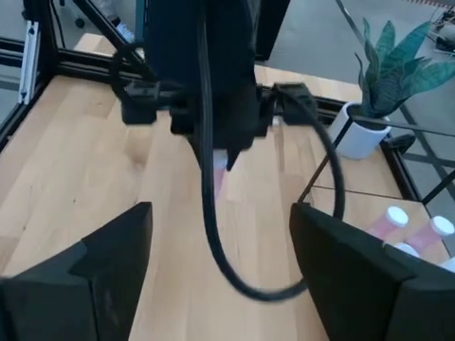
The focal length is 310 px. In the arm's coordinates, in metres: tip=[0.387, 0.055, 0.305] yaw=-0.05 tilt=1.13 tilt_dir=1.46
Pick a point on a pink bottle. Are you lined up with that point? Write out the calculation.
Pink bottle: at (393, 221)
Going straight down, the gripper lands: below the image
Error right in the image ≈ 0.281 m
Error up in the image ≈ 0.165 m
Image right, in the arm's axes = (cos(yaw), sin(yaw)) = (cos(-0.05), sin(-0.05)) = (0.999, -0.050)
Image up, in the arm's axes = (-sin(yaw), cos(yaw)) = (0.050, 0.999)
Move = error right · image right + error up · image up = 0.281 · (0.999, -0.050) + 0.165 · (0.050, 0.999) = (0.289, 0.151) m
Goal = tip + move = (0.387, 0.055) + (0.289, 0.151) = (0.676, 0.206) m
Length of the move = √(0.289² + 0.151²) = 0.326 m
Lined up (within 0.02 m)? 0.326 ≥ 0.02, so no
